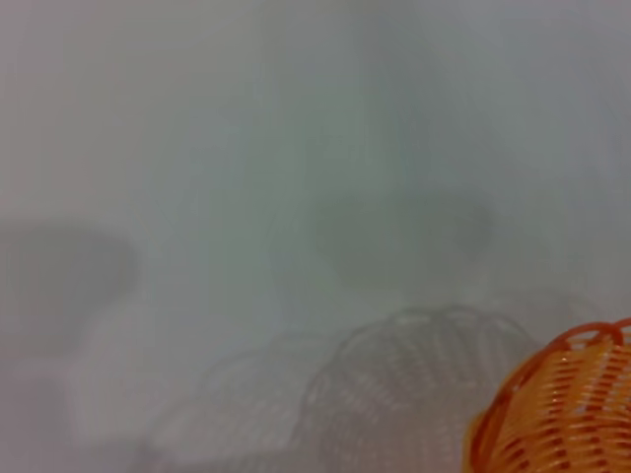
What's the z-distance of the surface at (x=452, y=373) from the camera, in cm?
29.4 cm
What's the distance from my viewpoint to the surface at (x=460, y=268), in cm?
32.0 cm
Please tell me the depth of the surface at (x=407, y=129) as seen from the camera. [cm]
33.6 cm
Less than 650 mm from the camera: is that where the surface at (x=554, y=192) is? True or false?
True
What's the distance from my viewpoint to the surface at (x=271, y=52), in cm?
31.0 cm
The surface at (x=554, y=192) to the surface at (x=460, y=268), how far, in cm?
10.2 cm
